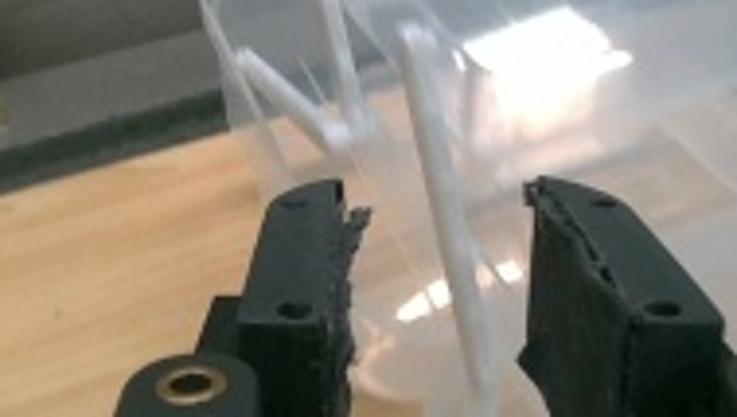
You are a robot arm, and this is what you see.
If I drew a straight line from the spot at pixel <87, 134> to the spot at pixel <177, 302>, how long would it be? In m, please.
1.121
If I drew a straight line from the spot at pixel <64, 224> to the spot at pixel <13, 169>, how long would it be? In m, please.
1.033
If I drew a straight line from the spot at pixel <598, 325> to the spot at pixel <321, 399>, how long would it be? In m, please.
0.027
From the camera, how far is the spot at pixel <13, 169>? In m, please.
1.360
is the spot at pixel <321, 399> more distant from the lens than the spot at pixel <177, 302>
No
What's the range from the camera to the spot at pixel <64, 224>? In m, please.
0.421
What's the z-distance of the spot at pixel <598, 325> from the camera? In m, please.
0.081
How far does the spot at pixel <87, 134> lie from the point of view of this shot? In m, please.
1.422
